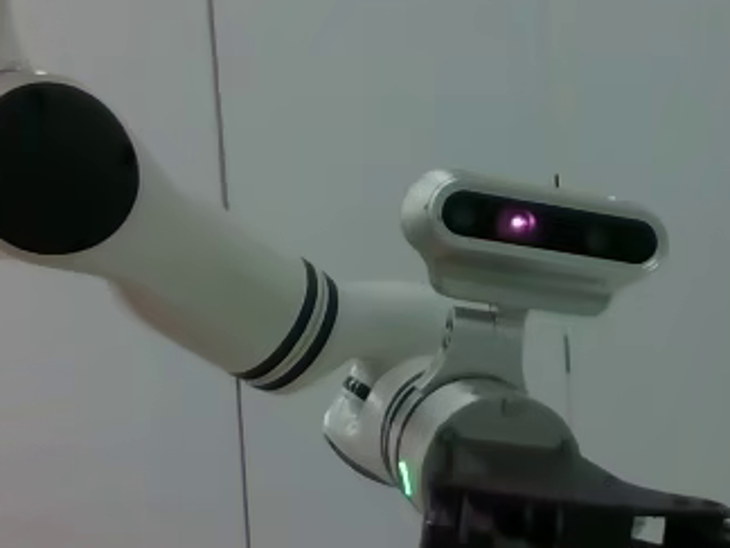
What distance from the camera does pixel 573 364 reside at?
1.461 metres

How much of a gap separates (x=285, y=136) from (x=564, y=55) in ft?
1.041

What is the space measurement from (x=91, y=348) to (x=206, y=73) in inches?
12.88

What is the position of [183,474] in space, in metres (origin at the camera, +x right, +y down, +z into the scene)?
(-0.198, 0.222, 1.534)

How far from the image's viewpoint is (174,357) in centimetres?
153.2

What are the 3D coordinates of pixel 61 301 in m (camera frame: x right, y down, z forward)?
(-0.329, 0.031, 1.552)

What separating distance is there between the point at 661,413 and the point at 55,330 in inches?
26.38

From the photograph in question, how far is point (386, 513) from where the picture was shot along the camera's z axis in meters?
1.504

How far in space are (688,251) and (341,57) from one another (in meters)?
0.433

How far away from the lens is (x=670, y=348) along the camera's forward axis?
4.735 ft

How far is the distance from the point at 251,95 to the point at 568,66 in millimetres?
348

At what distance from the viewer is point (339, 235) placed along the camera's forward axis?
150.5 cm

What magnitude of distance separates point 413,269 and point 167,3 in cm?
39.5

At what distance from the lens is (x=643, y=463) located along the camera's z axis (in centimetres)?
144.8

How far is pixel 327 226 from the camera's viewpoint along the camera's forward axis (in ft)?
4.944

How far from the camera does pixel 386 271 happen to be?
1495 mm

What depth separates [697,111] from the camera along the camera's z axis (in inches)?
56.90

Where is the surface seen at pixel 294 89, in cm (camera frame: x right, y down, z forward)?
(-7.6, -20.2, 151.7)
